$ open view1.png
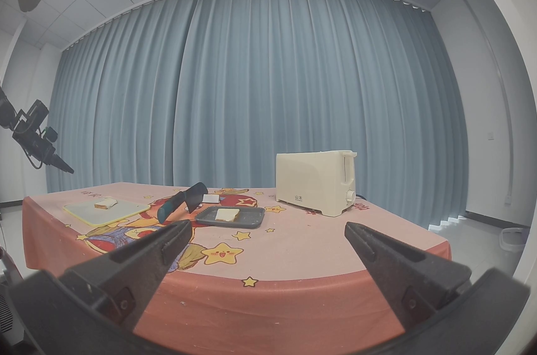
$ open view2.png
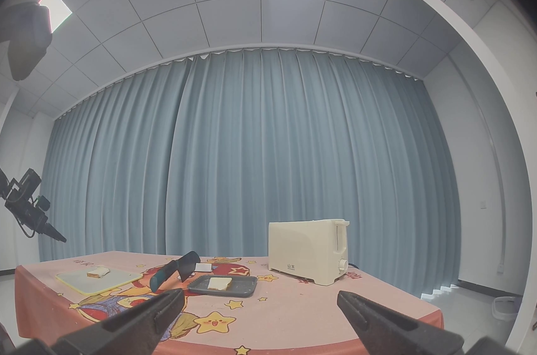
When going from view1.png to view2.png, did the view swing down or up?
up

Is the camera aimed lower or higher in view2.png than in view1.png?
higher

